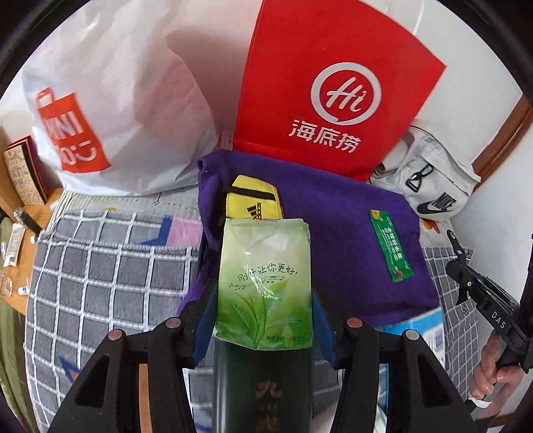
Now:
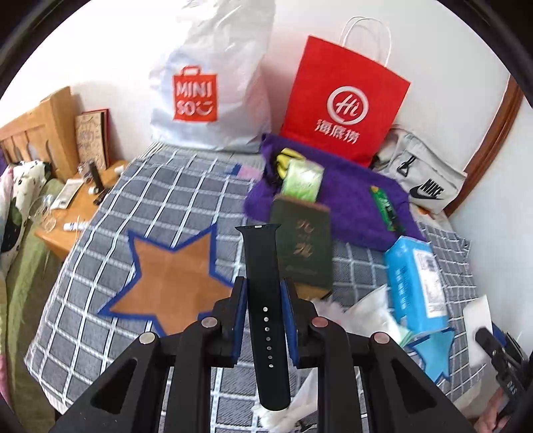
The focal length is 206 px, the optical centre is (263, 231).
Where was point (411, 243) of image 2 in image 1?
[422, 326]
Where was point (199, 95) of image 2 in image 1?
[69, 135]
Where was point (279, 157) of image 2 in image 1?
[228, 198]
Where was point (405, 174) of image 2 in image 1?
[416, 188]
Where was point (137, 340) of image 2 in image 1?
on the gripper
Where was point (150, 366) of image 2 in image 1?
on the gripper
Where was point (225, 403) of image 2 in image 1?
out of view
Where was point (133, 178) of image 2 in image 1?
[44, 270]
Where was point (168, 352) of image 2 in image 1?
on the gripper
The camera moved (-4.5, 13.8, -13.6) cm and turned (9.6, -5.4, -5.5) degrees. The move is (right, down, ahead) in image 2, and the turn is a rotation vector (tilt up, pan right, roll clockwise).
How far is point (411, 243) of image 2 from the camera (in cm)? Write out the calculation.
Match in image 1: (422, 326)
Lens distortion: too large to triangulate
Depth by eye ≈ 26.6 cm
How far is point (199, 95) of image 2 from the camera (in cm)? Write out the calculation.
Match in image 1: (69, 135)
Lens distortion: too large to triangulate
Depth by eye ≈ 26.3 cm
